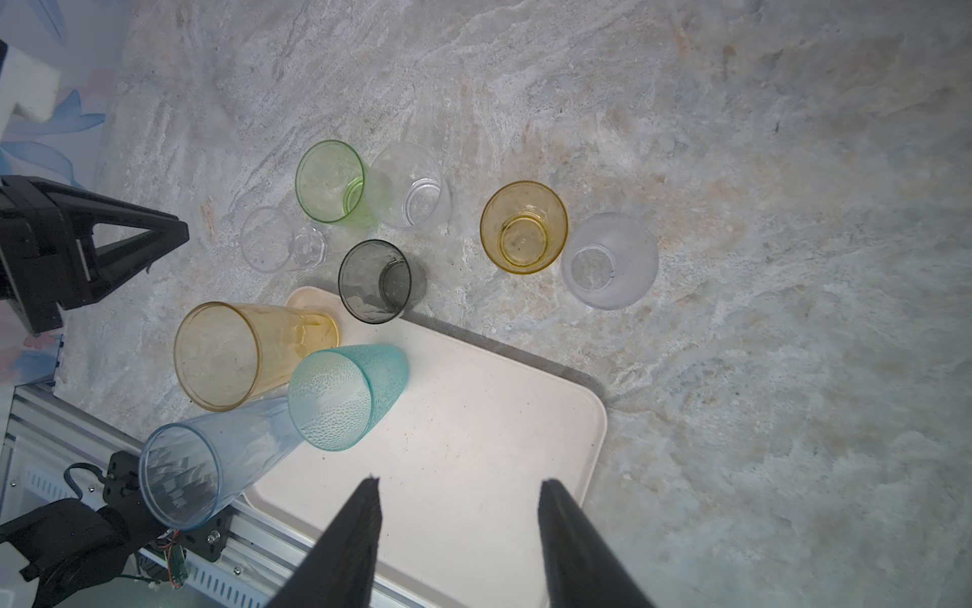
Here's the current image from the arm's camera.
[request] A stop to keep the tall teal dimpled plastic tumbler at (349,383) from being shoved away by the gripper should go on which side of the tall teal dimpled plastic tumbler at (349,383), right or left, in the camera's view?
[reply] left
[request] Which image direction, left or right, takes a centred tool away from the tall amber tumbler at (241,345)?
[reply] right
